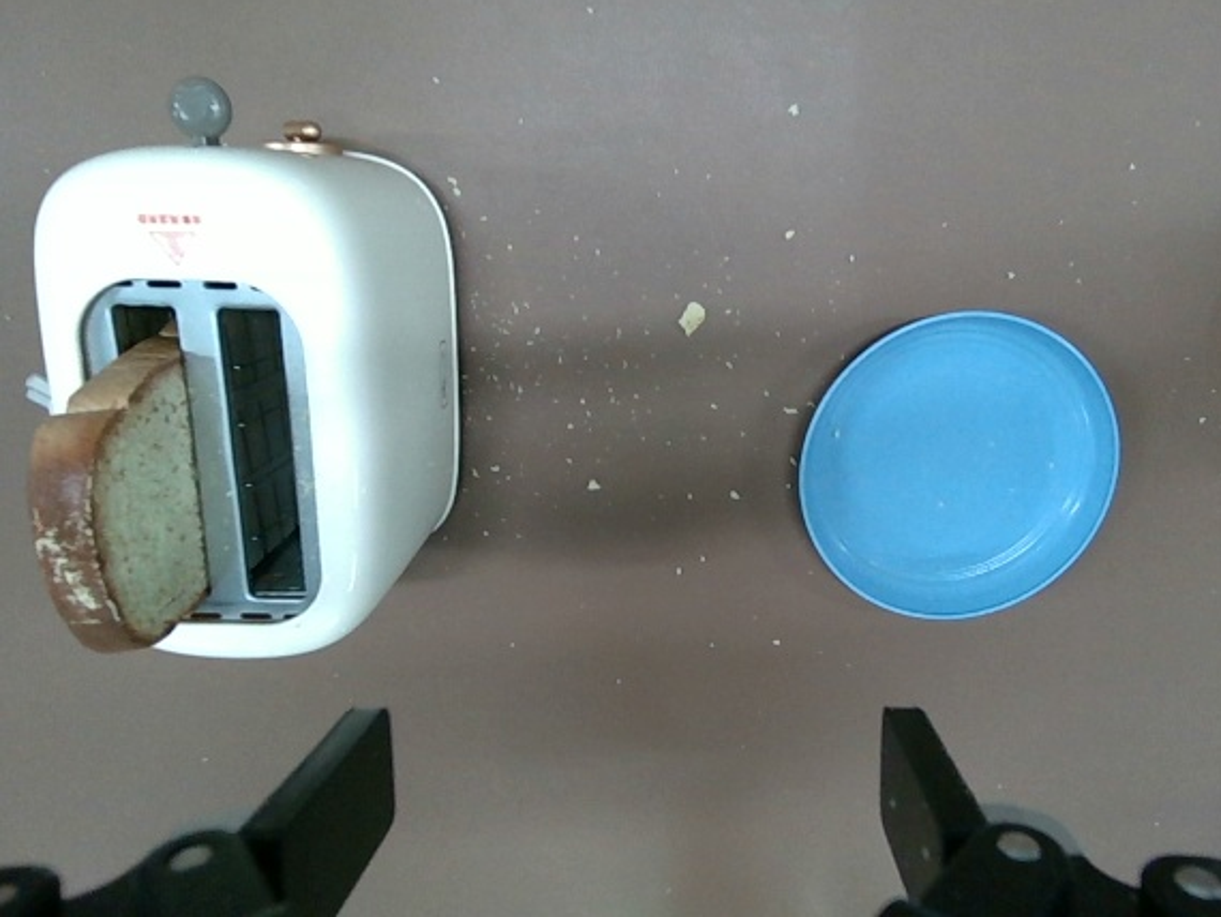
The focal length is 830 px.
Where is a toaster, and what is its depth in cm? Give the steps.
Pixel: (292, 253)
Endpoints: (235, 149), (271, 654)
Size in the image = √((271 − 235)² + (654 − 149)²) = 506 px
Actual size ≈ 21.5 cm
Distance from the camera = focal length × actual size ÷ size in the image = 830 × 21.5 ÷ 506 = 35.3 cm
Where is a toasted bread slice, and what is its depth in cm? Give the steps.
Pixel: (112, 465)
Endpoints: (100, 374), (132, 648)
Size in the image = √((132 − 100)² + (648 − 374)²) = 276 px
Actual size ≈ 10.3 cm
Distance from the camera = focal length × actual size ÷ size in the image = 830 × 10.3 ÷ 276 = 31.0 cm
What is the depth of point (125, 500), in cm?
30.0
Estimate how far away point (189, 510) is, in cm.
34.8
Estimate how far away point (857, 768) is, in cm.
59.0
